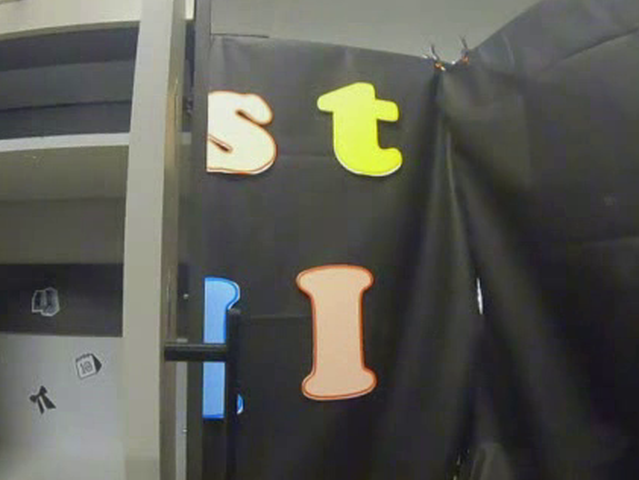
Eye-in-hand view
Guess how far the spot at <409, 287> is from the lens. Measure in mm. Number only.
439

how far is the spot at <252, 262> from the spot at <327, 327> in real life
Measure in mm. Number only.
90

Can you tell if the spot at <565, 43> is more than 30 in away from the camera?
No

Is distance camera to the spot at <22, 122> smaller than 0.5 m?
Yes

